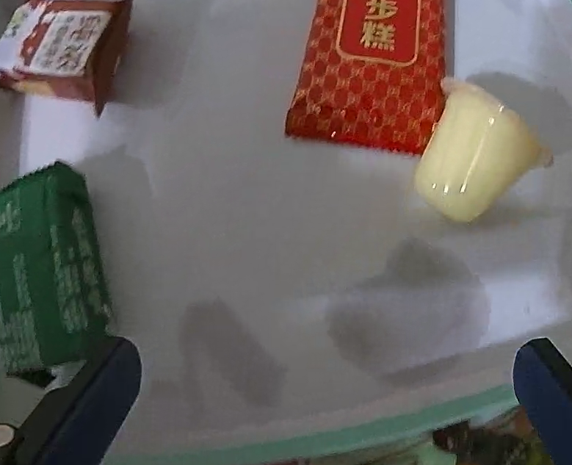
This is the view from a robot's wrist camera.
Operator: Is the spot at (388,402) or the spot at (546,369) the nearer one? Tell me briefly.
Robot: The spot at (546,369) is closer.
